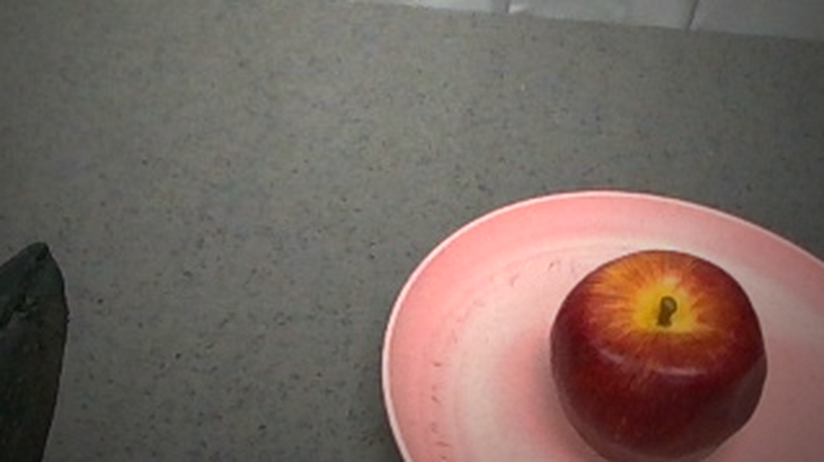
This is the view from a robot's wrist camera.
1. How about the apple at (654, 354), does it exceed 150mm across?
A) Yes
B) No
B) No
